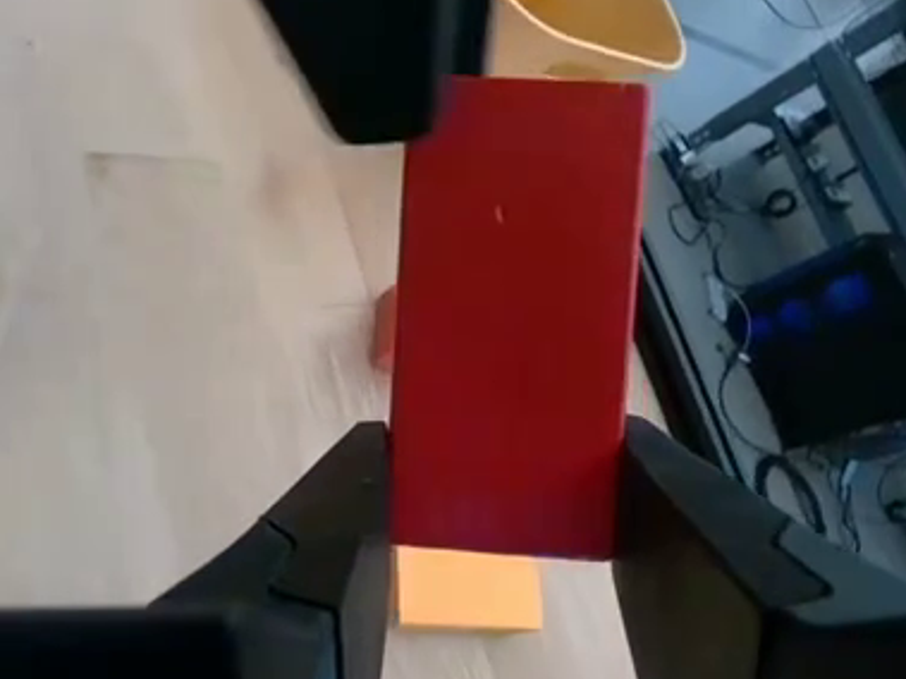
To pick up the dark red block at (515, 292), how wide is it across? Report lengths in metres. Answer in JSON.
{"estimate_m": 0.029}
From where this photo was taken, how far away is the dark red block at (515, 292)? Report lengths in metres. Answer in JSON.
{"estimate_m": 0.098}
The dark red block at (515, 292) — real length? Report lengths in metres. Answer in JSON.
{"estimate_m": 0.060}
